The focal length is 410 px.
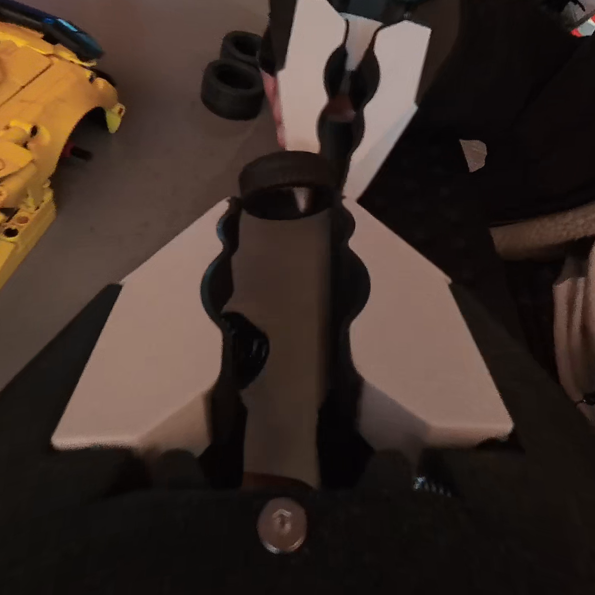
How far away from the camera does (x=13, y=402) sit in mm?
70

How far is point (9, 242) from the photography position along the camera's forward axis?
0.549ft

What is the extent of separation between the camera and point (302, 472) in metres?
0.177

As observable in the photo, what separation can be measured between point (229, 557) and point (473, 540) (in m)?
0.029

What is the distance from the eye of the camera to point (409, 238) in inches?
9.16

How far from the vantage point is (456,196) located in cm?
26.3

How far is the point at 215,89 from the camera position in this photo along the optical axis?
0.255 metres

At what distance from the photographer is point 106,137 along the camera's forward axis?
0.755 ft

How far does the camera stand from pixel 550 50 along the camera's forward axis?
28.7cm

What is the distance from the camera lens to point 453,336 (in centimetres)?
8.3

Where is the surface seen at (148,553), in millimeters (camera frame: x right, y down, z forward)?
(-17, 28, 52)

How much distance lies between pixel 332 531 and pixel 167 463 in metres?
0.025

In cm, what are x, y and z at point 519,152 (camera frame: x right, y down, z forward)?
(17.6, -11.7, 31.4)

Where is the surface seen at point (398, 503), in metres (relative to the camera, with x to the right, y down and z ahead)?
(0.013, 0.025, 0.056)
